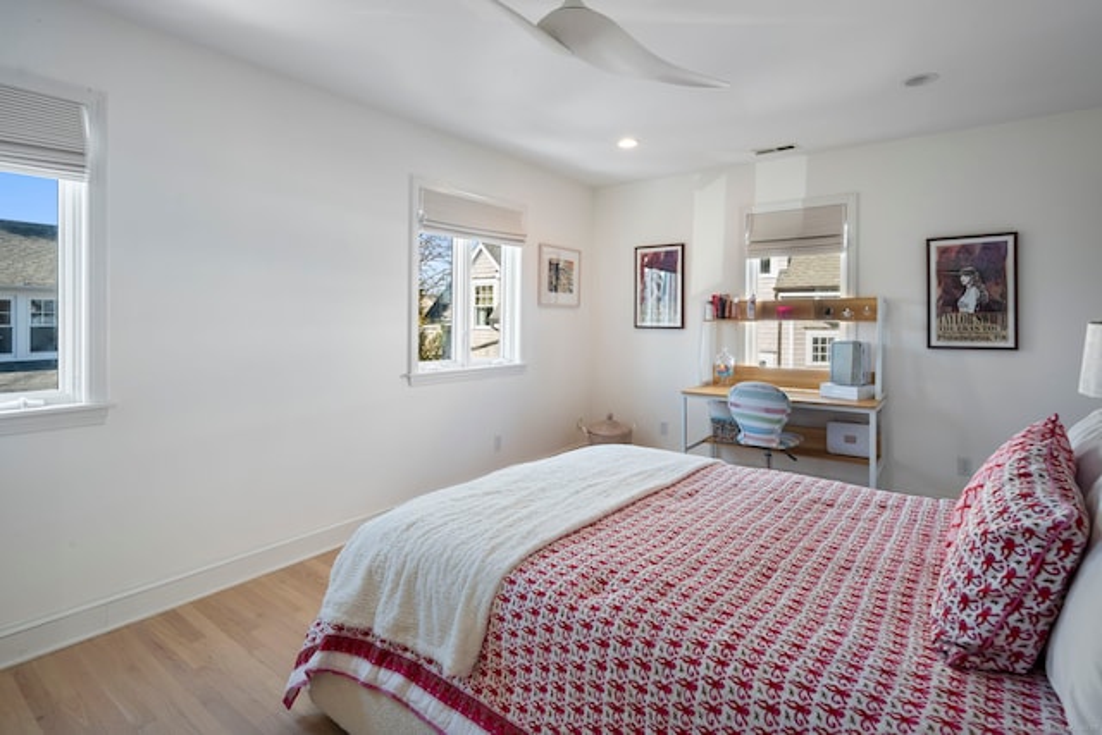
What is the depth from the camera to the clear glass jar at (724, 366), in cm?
447.7
